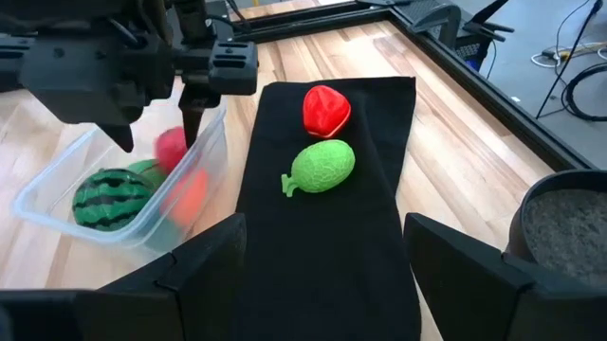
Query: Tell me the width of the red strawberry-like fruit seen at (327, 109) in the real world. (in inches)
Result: 2.1 in or so.
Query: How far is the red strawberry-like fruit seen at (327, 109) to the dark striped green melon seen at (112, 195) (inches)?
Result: I get 9.2 in.
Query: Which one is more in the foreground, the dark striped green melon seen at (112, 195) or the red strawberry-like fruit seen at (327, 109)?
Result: Closer: the dark striped green melon
